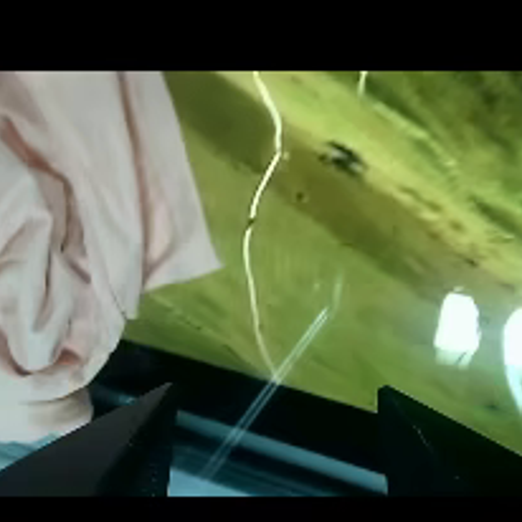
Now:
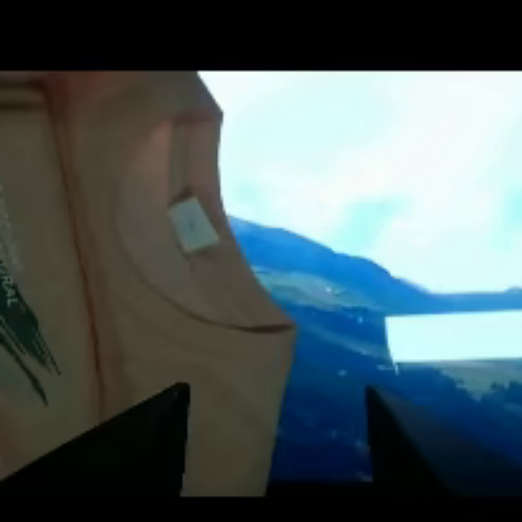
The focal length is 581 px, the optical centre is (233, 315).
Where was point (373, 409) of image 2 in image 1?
on the gripper
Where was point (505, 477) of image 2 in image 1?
on the gripper
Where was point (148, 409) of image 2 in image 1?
on the gripper
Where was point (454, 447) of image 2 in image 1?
on the gripper
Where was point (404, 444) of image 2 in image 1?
on the gripper
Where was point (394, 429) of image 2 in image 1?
on the gripper
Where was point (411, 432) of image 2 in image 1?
on the gripper
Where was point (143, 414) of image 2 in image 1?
on the gripper
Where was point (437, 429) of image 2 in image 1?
on the gripper
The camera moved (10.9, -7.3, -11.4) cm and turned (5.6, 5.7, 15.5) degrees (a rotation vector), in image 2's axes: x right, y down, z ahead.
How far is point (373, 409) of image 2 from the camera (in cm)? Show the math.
In image 1: it moves with the camera, so can't triangulate
Depth by eye: about 15.9 cm
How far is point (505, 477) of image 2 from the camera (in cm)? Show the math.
In image 1: it moves with the camera, so can't triangulate
Depth by eye: about 10.8 cm
